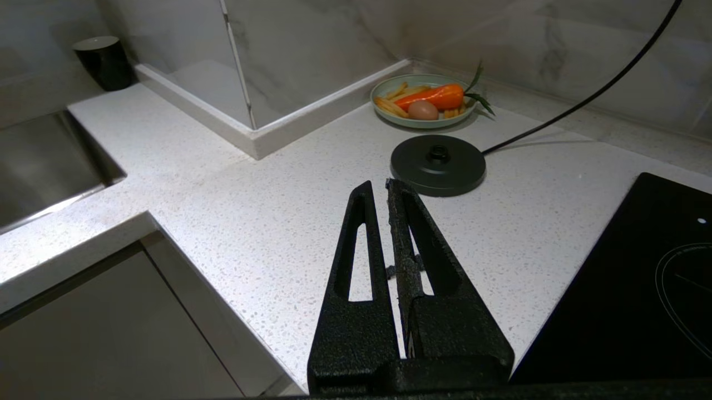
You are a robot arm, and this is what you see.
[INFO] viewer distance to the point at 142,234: 51.4 cm
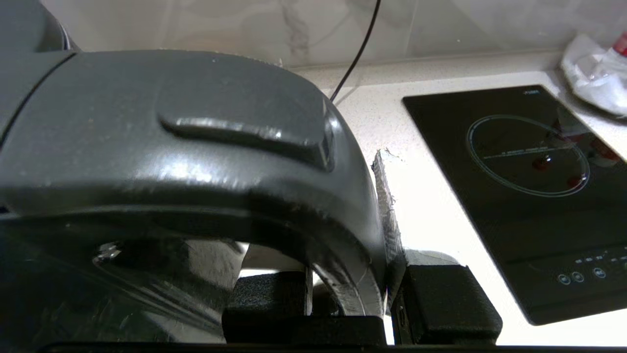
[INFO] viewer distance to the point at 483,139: 58.7 cm
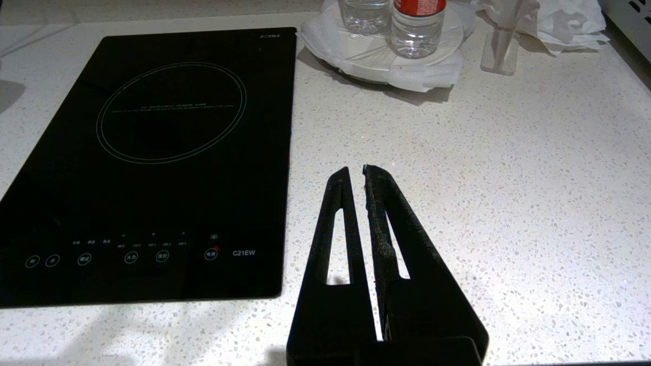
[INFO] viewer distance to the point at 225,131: 42.2 cm
